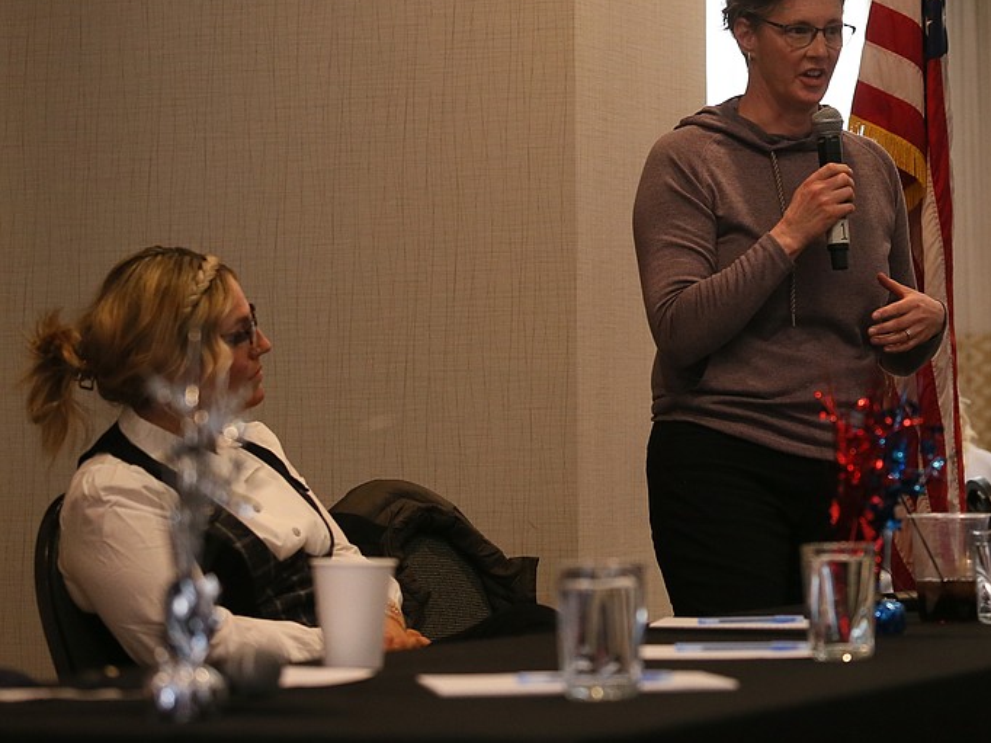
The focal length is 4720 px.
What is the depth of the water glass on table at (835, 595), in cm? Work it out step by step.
Opposite edges: (838, 542), (847, 662)
True span: about 10.2 cm
Span in pixels = sqrt((847 - 838)^2 + (662 - 542)^2) = 120 px
Depth = focal length * true span / span in pixels = 4720 * 10.2 / 120 = 401.2 cm
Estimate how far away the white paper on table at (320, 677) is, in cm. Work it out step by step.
Opposite edges: (279, 676), (372, 676)
True span: about 7.3 cm
Span in pixels = 372 - 279 = 93 px
Depth = focal length * true span / span in pixels = 4720 * 7.3 / 93 = 370.5 cm
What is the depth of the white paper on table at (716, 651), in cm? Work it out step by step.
Opposite edges: (642, 652), (811, 649)
True span: about 14.9 cm
Span in pixels = sqrt((811 - 642)^2 + (652 - 649)^2) = 169 px
Depth = focal length * true span / span in pixels = 4720 * 14.9 / 169 = 416.1 cm
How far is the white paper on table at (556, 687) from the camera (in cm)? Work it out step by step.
Opposite edges: (424, 687), (733, 679)
True span: about 23.4 cm
Span in pixels = sqrt((733 - 424)^2 + (687 - 679)^2) = 309 px
Depth = focal length * true span / span in pixels = 4720 * 23.4 / 309 = 357.4 cm
